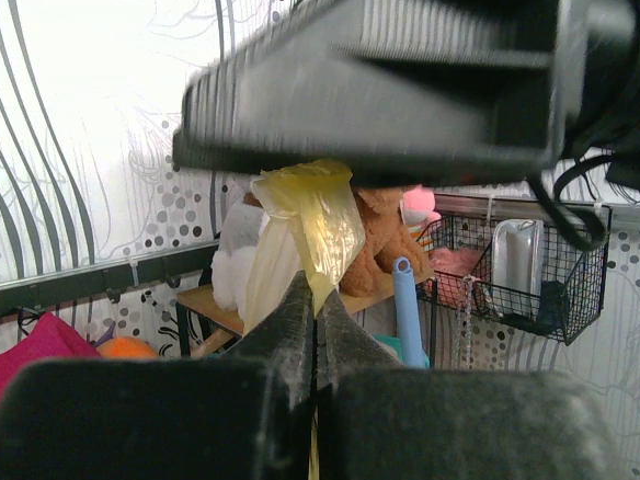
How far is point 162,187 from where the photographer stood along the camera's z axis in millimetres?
557

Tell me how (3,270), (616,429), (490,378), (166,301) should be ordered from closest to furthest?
(490,378) → (3,270) → (166,301) → (616,429)

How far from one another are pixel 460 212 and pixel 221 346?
1.507 feet

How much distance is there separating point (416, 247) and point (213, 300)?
0.279 meters

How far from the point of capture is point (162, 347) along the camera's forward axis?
23.51 inches

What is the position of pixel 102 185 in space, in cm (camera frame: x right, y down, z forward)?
(-26.2, -6.5, 50.8)

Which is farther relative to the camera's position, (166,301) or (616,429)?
(616,429)

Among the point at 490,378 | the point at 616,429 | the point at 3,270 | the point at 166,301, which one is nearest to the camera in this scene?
the point at 490,378

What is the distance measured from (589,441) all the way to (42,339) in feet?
1.515

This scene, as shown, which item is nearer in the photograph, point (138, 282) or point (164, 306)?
point (138, 282)

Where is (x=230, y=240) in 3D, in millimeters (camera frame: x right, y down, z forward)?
(-95, 1, 455)

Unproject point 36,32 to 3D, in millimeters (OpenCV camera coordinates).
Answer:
(-297, -218, 441)

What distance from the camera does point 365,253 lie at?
52.3cm

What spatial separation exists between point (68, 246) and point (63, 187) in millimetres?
68

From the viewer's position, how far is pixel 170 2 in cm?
52.3

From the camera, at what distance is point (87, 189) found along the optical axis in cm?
49.7

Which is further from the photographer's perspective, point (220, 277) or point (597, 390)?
point (597, 390)

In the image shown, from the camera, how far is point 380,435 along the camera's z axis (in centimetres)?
3.1

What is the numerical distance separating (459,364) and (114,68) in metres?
0.746

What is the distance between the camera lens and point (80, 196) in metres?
0.494

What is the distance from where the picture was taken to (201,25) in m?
0.553

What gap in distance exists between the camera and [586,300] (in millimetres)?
591

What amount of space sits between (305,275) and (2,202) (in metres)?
0.454
